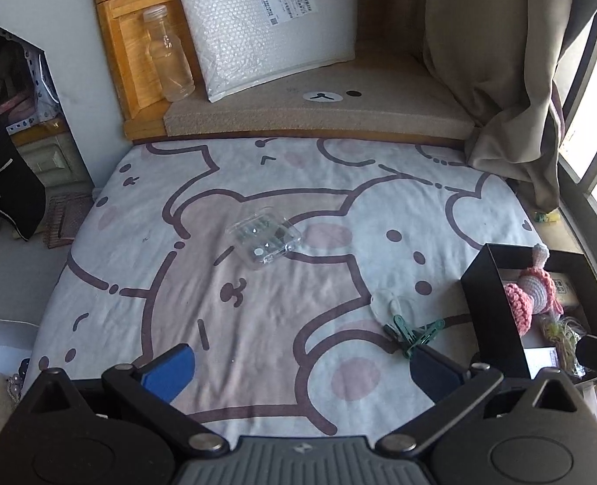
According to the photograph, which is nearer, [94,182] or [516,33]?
[516,33]

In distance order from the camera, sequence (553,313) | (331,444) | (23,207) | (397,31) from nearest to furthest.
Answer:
1. (331,444)
2. (553,313)
3. (23,207)
4. (397,31)

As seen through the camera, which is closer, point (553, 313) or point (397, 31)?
point (553, 313)

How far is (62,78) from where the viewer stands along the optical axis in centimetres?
42.1

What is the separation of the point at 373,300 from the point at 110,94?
54.3 centimetres

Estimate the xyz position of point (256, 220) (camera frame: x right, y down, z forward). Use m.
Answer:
(-0.054, -0.028, 0.414)

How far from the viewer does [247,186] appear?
1.528 ft

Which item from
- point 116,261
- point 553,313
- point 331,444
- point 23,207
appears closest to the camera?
point 331,444

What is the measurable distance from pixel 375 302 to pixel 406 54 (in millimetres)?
760

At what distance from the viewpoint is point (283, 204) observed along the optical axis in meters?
0.44

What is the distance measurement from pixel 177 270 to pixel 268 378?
6.61 inches

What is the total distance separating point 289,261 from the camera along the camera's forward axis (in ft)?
1.24

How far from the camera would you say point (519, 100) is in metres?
0.47

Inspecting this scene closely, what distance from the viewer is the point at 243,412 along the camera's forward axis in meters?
0.27

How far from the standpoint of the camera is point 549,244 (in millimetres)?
495

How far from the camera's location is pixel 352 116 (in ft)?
1.69

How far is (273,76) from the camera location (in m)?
0.57

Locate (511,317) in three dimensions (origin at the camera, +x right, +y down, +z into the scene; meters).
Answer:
(0.205, 0.068, 0.259)

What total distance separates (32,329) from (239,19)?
2.022ft

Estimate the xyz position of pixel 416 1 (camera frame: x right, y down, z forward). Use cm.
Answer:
(31.4, -67.1, 67.2)

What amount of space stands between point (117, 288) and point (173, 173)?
21.6 cm

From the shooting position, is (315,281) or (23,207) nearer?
(315,281)

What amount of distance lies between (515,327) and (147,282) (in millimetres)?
398
